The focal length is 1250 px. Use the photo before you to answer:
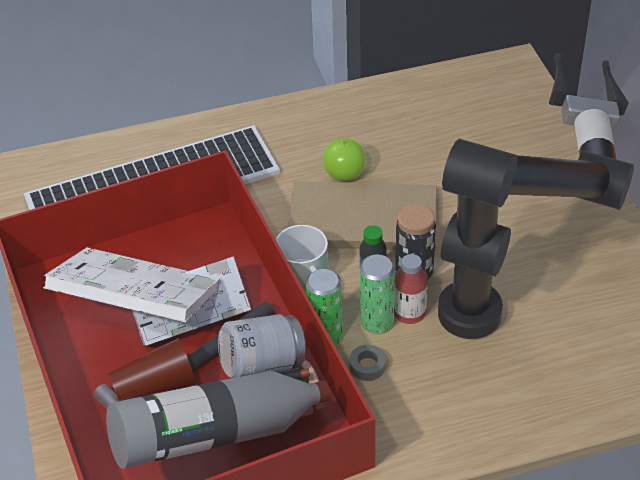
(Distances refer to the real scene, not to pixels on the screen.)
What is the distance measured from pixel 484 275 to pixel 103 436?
0.62 metres

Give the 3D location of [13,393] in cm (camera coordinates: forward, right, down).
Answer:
(308.0, -75.3, 37.7)

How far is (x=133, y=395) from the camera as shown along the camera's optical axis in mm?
1840

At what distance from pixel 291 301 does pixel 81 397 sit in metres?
0.35

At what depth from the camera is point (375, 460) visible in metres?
1.80

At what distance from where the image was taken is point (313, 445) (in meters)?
1.70

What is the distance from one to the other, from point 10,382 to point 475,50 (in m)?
1.43

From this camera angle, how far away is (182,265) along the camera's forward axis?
208.7cm

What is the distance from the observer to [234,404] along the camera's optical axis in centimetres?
168.9

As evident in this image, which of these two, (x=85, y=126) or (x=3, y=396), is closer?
(x=3, y=396)

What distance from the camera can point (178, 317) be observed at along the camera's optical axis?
6.007ft

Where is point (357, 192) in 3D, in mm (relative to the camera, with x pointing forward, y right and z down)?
(2168, 65, -82)

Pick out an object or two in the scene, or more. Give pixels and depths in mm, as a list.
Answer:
- jar (416,236): 1963 mm
- box (355,209): 2139 mm

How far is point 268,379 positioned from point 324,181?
1.890 feet

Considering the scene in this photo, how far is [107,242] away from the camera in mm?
2128

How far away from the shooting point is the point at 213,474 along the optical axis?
180.6cm

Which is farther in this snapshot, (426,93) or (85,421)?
(426,93)

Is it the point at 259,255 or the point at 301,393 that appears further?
the point at 259,255
